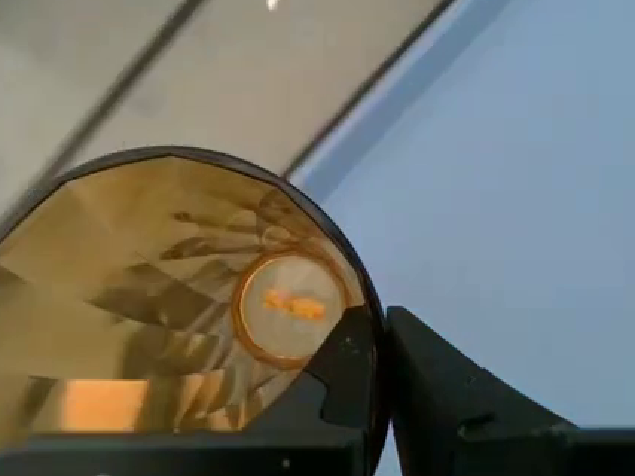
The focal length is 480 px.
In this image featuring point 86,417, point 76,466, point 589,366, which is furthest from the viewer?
point 589,366

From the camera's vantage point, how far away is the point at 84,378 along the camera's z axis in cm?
12.3

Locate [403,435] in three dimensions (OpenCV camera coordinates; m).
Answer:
(0.016, 0.036, 0.088)

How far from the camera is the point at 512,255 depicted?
0.953 ft

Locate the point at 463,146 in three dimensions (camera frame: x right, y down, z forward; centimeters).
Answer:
(9.6, -6.0, 31.2)

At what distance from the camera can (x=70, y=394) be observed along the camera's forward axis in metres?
0.120

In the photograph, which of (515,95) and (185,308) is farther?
(515,95)

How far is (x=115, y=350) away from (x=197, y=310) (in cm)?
2.4

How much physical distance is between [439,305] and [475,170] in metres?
0.090

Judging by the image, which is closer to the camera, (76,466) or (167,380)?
(76,466)

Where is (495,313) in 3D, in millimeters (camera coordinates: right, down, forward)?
(109, 46, 288)

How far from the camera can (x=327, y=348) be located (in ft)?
0.263

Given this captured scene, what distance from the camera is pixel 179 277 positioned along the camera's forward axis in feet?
0.451

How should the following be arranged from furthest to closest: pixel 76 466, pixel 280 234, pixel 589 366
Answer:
pixel 589 366, pixel 280 234, pixel 76 466

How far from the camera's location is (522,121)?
301 millimetres

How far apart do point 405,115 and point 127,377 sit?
0.257m

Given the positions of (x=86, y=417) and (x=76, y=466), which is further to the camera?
(x=86, y=417)

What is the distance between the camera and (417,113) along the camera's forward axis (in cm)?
32.5

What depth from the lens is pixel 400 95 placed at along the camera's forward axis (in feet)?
1.047

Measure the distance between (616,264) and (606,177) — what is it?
0.171 feet

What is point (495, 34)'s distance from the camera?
1.034 ft

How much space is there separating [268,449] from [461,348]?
0.912 feet

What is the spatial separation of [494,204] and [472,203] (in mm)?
14
